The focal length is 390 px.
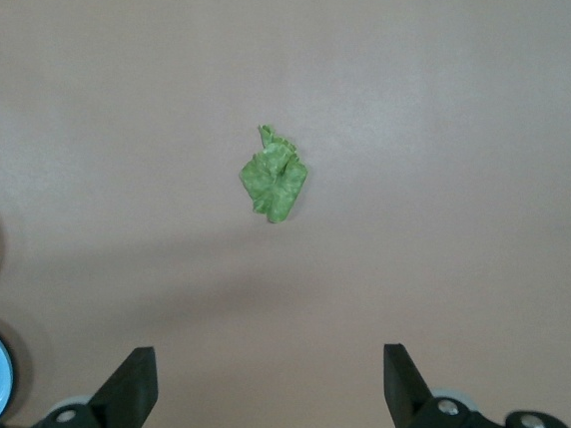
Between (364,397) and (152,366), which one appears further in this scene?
(364,397)

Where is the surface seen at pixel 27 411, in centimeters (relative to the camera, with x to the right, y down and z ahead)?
(-41.3, 31.7, 62.9)

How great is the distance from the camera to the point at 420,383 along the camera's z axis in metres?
0.12

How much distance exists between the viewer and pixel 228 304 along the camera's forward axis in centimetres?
60.4

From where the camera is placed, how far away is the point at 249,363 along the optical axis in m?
0.61

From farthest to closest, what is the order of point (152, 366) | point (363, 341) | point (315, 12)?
point (363, 341)
point (315, 12)
point (152, 366)

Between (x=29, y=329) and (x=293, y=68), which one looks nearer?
(x=293, y=68)

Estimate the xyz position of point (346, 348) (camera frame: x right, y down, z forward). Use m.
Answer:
(0.097, 0.213, 0.607)

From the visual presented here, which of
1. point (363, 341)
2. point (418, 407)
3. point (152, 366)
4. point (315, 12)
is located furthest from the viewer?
point (363, 341)

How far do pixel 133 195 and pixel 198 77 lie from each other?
0.20 metres

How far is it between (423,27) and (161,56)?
0.39 meters

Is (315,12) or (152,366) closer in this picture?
(152,366)

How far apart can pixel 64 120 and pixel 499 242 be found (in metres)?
0.68

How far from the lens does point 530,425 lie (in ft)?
0.30

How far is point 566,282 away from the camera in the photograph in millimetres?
588

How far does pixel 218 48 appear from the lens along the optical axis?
56.0 centimetres

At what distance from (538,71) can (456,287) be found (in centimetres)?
34.6

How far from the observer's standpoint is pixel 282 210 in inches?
22.06

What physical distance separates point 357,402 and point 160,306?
0.35 metres

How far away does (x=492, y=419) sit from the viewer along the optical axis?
2.018ft

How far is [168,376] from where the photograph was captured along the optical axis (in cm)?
61.8

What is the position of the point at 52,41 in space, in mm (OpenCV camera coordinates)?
(-339, -251, 564)

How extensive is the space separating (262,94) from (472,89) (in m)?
0.31
